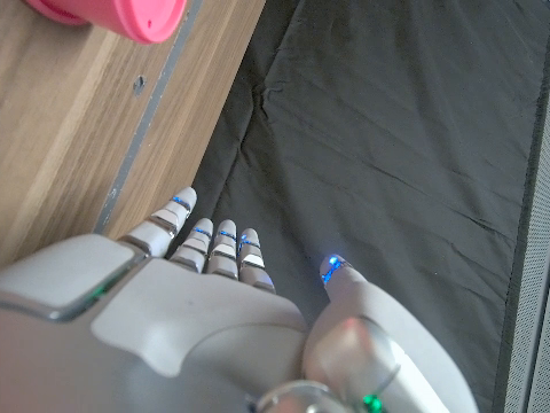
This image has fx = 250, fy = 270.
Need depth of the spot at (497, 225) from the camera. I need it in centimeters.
67.3 centimeters
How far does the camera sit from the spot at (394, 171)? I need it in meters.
0.624 meters
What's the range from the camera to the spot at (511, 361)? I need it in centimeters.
61.2 centimeters
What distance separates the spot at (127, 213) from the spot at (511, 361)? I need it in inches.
34.3 inches
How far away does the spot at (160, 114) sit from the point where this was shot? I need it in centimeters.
25.2 centimeters
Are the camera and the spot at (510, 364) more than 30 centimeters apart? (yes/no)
Yes
